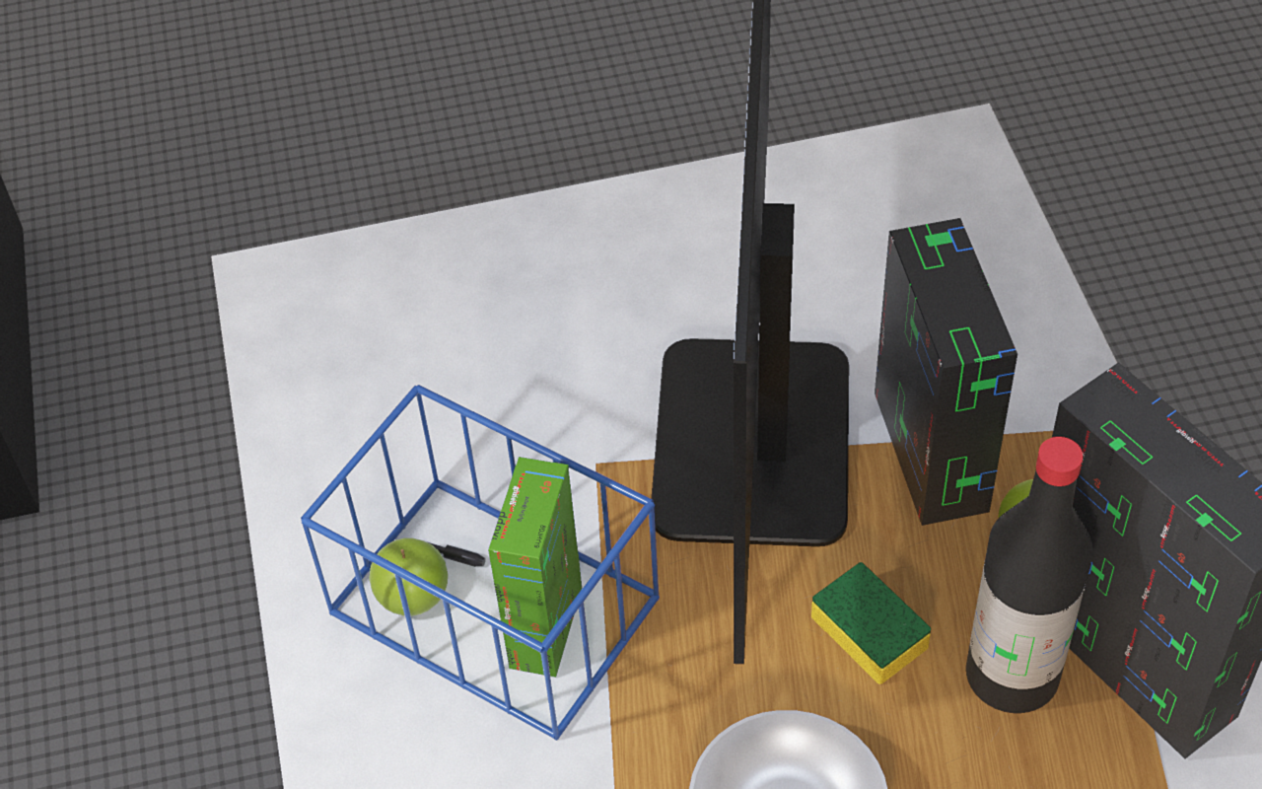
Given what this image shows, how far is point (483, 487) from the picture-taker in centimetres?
175.9

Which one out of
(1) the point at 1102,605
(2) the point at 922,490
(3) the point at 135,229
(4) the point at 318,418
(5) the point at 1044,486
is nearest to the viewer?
(5) the point at 1044,486

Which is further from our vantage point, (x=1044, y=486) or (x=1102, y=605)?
(x=1102, y=605)

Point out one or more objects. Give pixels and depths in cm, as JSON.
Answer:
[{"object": "bottle", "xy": [1031, 589], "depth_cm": 145.6}, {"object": "monitor", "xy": [703, 395], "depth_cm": 179.7}]

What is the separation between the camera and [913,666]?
1631 mm

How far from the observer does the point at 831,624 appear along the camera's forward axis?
5.360 feet

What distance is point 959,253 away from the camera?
1.612 metres

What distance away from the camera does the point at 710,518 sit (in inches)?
67.56

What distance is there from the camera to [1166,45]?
9.942 feet

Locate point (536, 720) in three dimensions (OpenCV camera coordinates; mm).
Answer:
(-76, 262, 1606)

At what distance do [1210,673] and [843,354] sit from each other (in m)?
0.484

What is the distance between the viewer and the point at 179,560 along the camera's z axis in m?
2.531

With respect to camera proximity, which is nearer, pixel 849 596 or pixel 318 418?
pixel 849 596

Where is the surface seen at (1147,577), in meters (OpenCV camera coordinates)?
(0.381, 0.135, 1.475)

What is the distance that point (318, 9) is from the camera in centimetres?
316.0

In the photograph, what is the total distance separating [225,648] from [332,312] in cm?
71.4

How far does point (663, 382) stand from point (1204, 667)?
22.00 inches

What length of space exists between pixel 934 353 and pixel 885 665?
254mm
